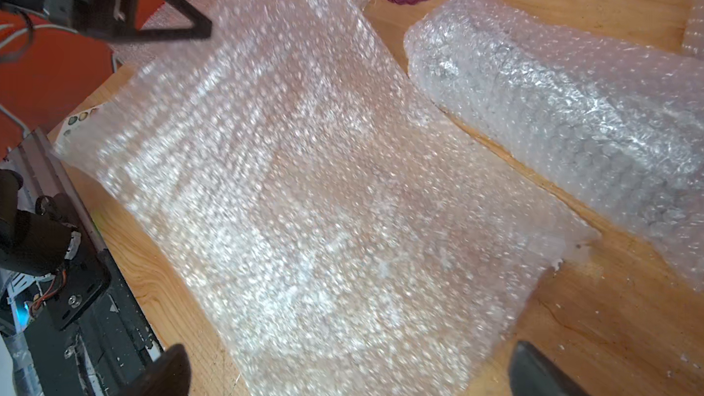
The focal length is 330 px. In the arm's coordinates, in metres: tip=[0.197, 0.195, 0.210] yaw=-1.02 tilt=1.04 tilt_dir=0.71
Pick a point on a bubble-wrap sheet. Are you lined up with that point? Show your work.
Bubble-wrap sheet: pixel (359, 244)
Where the gripper would land if lowered vertically: (421, 381)
Gap right in the image ≈ -0.048 m
Gap up in the image ≈ 0.108 m
Image right, in the arm's axes = (cos(yaw), sin(yaw)) = (cos(-1.02), sin(-1.02)) = (0.523, -0.852)
Image up, in the arm's axes = (-sin(yaw), cos(yaw)) = (0.852, 0.523)
Move = gap right × image right + gap up × image up = -0.048 × (0.523, -0.852) + 0.108 × (0.852, 0.523) = (0.067, 0.097) m
New position = tip + move = (0.197, 0.195) + (0.067, 0.097) = (0.264, 0.292) m
Distance to move = √(0.067² + 0.097²) = 0.118 m
Lined up (within 0.02 m)? 0.118 ≥ 0.02, so no
